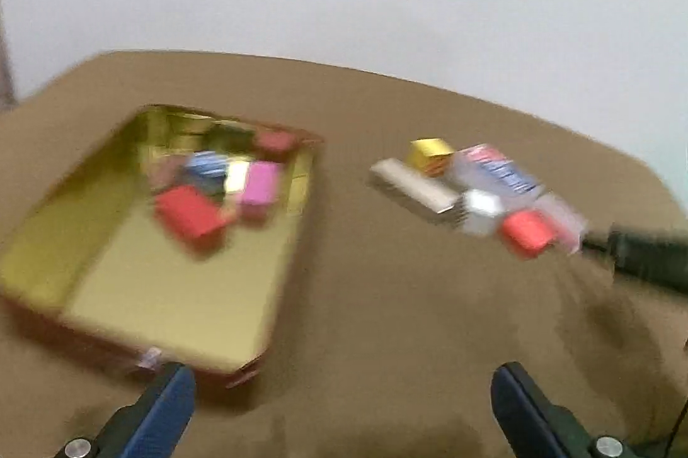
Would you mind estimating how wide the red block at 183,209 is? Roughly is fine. 4 cm
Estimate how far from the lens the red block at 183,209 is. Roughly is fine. 27 cm
